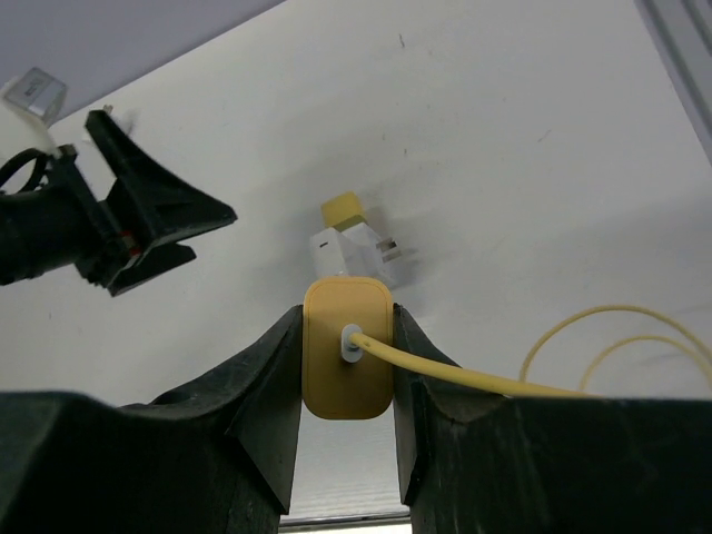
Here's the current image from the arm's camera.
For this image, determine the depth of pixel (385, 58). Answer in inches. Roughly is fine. ~22 in.
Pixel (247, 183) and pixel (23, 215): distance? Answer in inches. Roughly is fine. ~13 in.
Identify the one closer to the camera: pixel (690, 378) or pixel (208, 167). Pixel (690, 378).
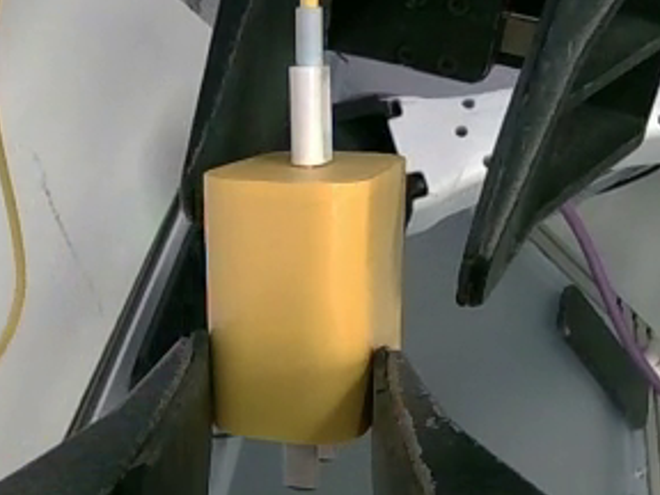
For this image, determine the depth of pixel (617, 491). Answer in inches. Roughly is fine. ~32 in.
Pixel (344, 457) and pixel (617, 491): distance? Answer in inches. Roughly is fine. ~14 in.
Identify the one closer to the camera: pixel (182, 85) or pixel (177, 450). Pixel (177, 450).
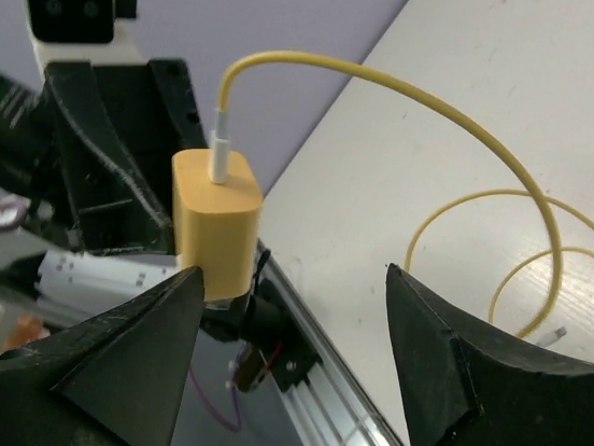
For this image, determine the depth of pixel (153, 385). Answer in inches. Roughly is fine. ~4 in.
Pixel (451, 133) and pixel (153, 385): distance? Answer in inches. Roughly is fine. ~21 in.
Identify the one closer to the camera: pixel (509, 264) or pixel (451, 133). Pixel (509, 264).
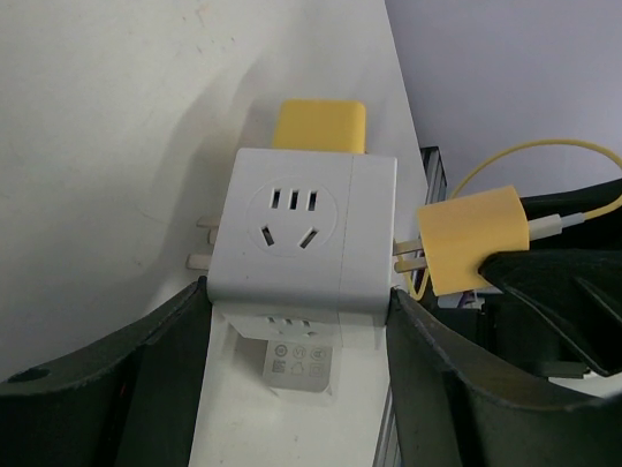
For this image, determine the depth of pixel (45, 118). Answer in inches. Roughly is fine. ~5 in.
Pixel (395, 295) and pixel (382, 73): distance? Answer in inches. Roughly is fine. ~14 in.
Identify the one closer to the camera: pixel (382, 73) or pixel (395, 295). Pixel (395, 295).
